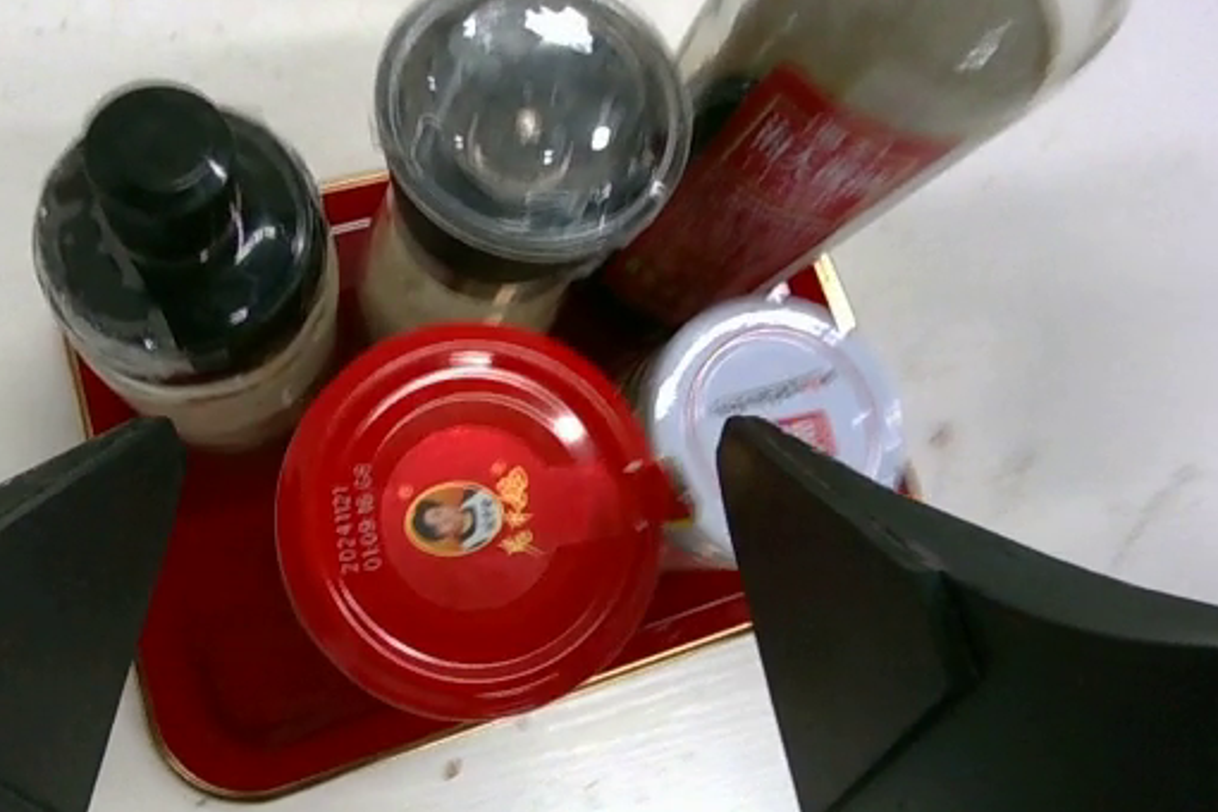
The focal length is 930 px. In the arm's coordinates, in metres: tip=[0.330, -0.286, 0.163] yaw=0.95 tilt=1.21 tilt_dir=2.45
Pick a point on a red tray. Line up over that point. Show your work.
Red tray: at (220, 715)
Going straight down, the gripper lands at: (437, 448)
Gap right in the image ≈ -0.041 m
Gap up in the image ≈ -0.051 m
Image right, in the arm's axes = (cos(yaw), sin(yaw)) = (cos(0.95), sin(0.95)) = (0.582, 0.813)
Image up, in the arm's axes = (-sin(yaw), cos(yaw)) = (-0.813, 0.582)
Move = gap right × image right + gap up × image up = -0.041 × (0.582, 0.813) + (-0.051) × (-0.813, 0.582) = (0.018, -0.063) m
Goal = tip + move = (0.330, -0.286) + (0.018, -0.063) = (0.348, -0.349) m
Length of the move = √(0.018² + (-0.063)²) = 0.066 m
Lined up before the move (within 0.02 m)? 0.066 ≥ 0.02, so no
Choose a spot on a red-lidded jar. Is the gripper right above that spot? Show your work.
Red-lidded jar: at (471, 519)
Going straight down, the gripper lands at: (437, 448)
Gap right in the image ≈ 0.006 m
Gap up in the image ≈ -0.012 m
Image right, in the arm's axes = (cos(yaw), sin(yaw)) = (cos(0.95), sin(0.95)) = (0.582, 0.813)
Image up, in the arm's axes = (-sin(yaw), cos(yaw)) = (-0.813, 0.582)
Move = gap right × image right + gap up × image up = 0.006 × (0.582, 0.813) + (-0.012) × (-0.813, 0.582) = (0.013, -0.002) m
Goal = tip + move = (0.330, -0.286) + (0.013, -0.002) = (0.343, -0.288) m
Length of the move = √(0.013² + (-0.002)²) = 0.013 m
Lined up (within 0.02 m)? 0.013 < 0.02, so yes
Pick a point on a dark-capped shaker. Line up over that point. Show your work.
Dark-capped shaker: at (528, 132)
Going straight down, the gripper lands at: (437, 448)
Gap right in the image ≈ 0.017 m
Gap up in the image ≈ 0.061 m
Image right, in the arm's axes = (cos(yaw), sin(yaw)) = (cos(0.95), sin(0.95)) = (0.582, 0.813)
Image up, in the arm's axes = (-sin(yaw), cos(yaw)) = (-0.813, 0.582)
Move = gap right × image right + gap up × image up = 0.017 × (0.582, 0.813) + 0.061 × (-0.813, 0.582) = (-0.040, 0.049) m
Goal = tip + move = (0.330, -0.286) + (-0.040, 0.049) = (0.290, -0.237) m
Length of the move = √((-0.040)² + 0.049²) = 0.063 m
Lined up before the move (within 0.02 m)? 0.063 ≥ 0.02, so no
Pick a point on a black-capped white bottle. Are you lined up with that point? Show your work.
Black-capped white bottle: at (180, 263)
Going straight down, the gripper lands at: (437, 448)
Gap right in the image ≈ -0.046 m
Gap up in the image ≈ 0.036 m
Image right, in the arm's axes = (cos(yaw), sin(yaw)) = (cos(0.95), sin(0.95)) = (0.582, 0.813)
Image up, in the arm's axes = (-sin(yaw), cos(yaw)) = (-0.813, 0.582)
Move = gap right × image right + gap up × image up = -0.046 × (0.582, 0.813) + 0.036 × (-0.813, 0.582) = (-0.056, -0.016) m
Goal = tip + move = (0.330, -0.286) + (-0.056, -0.016) = (0.274, -0.302) m
Length of the move = √((-0.056)² + (-0.016)²) = 0.058 m
Lined up (within 0.02 m)? 0.058 ≥ 0.02, so no
